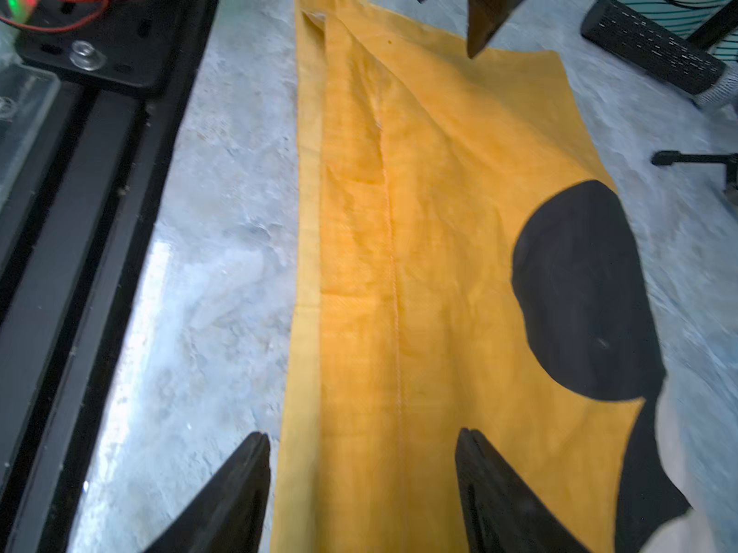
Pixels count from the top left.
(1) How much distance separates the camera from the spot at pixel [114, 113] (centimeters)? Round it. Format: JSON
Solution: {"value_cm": 18}
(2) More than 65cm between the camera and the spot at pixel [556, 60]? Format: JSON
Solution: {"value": false}
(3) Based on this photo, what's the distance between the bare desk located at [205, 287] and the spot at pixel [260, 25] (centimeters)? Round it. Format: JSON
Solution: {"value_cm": 20}
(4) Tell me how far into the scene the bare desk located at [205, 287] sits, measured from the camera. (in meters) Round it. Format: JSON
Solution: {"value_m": 0.17}
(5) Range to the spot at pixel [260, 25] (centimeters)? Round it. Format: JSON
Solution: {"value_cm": 24}
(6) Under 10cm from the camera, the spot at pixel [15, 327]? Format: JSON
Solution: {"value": false}
